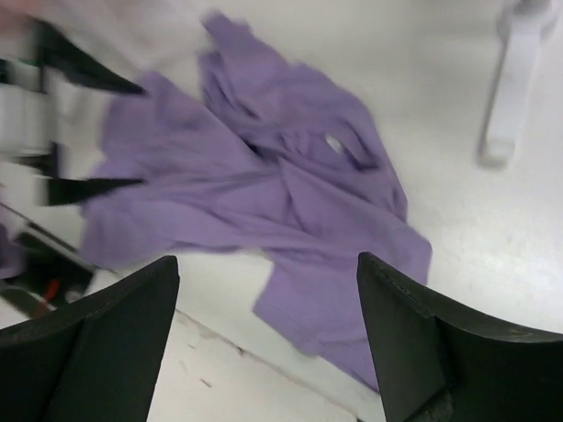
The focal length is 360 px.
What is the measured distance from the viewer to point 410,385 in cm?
8.8

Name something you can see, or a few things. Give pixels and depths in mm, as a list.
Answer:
- post [512,73]: 400 mm
- t-shirt [288,194]: 449 mm

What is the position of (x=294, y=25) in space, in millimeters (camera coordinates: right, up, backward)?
(19, 280, -546)

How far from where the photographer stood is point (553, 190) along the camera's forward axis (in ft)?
1.211

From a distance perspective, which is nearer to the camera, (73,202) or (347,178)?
(73,202)

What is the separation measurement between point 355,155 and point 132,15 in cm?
53.6

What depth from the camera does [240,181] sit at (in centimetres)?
47.4

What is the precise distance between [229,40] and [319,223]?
318 mm

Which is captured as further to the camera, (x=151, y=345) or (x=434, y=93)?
(x=434, y=93)

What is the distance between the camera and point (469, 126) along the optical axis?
1.366ft

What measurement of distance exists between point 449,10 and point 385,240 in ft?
1.056

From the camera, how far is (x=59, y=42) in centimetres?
29.0

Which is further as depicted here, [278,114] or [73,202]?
[278,114]

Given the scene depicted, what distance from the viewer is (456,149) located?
41.4 cm

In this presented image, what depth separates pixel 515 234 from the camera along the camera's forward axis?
1.212 feet

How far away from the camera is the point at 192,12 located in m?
0.628

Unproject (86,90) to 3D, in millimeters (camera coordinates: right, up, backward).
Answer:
(-357, 222, -661)

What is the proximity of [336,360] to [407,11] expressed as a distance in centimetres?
45.5
